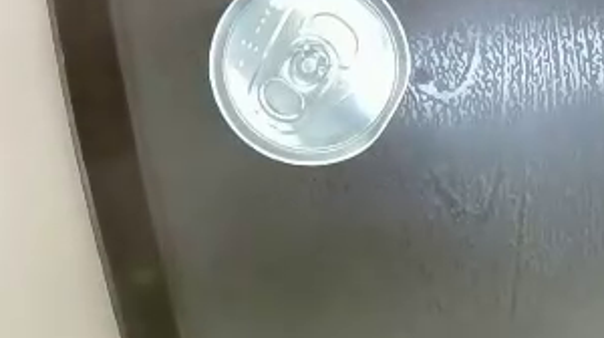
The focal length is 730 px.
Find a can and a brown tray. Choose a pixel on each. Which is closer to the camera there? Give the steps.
Can: pixel (311, 61), depth ≈ 18.7 cm
Brown tray: pixel (445, 296), depth ≈ 32.7 cm
Comparison: 18.7 < 32.7
Closer to the camera: can
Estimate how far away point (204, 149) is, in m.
0.309
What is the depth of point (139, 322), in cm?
30.4
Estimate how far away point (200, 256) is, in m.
0.318
